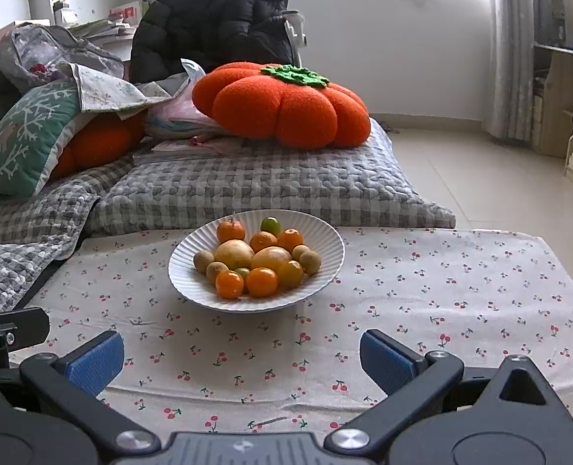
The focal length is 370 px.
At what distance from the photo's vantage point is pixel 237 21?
1.188m

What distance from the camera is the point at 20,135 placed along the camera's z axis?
574 mm

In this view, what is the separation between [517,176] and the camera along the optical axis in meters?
1.666

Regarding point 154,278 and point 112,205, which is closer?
point 154,278

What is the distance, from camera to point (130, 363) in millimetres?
348

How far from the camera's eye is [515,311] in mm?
375

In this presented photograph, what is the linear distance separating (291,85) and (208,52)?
71.7 cm

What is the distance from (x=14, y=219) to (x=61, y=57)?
29.03 inches

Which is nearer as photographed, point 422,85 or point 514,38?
point 514,38

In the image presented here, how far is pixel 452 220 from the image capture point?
55.2cm

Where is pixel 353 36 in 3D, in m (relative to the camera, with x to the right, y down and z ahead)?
(0.477, -1.297, 2.146)

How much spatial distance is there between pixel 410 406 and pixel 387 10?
2547mm

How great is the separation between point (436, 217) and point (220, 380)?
40.8 cm

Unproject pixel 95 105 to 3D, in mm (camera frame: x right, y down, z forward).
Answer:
(-397, -276, 664)

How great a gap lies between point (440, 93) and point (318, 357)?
2.416m

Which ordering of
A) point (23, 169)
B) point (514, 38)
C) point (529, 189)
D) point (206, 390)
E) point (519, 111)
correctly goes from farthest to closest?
1. point (519, 111)
2. point (514, 38)
3. point (529, 189)
4. point (23, 169)
5. point (206, 390)

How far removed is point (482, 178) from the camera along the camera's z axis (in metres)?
1.648

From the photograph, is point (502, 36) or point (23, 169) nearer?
point (23, 169)

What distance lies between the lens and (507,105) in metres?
1.948

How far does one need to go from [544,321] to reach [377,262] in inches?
9.52

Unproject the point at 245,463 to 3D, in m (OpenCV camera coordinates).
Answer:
(-0.006, 0.037, 0.050)

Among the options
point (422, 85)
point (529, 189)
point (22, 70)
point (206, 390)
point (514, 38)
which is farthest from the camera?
point (422, 85)

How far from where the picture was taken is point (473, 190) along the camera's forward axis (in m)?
1.542
